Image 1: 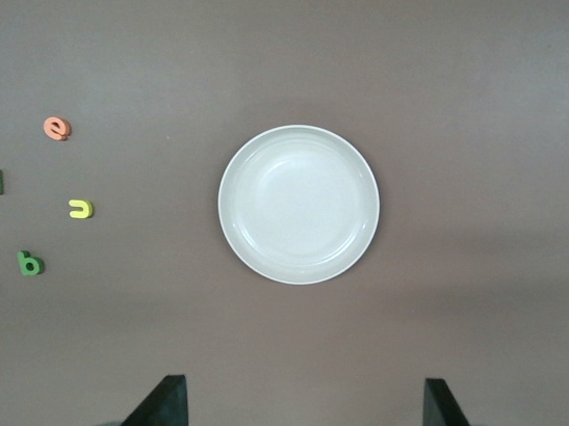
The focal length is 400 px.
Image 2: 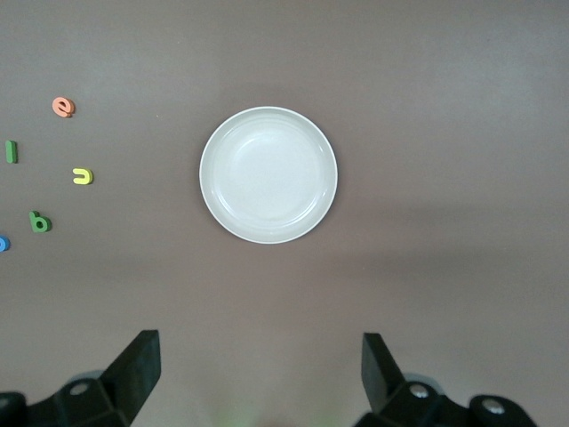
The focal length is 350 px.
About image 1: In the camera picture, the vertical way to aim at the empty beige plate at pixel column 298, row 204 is up.
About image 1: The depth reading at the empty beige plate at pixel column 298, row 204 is 51.3cm.
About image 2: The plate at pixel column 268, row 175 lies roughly 36.8cm from the fingertips.
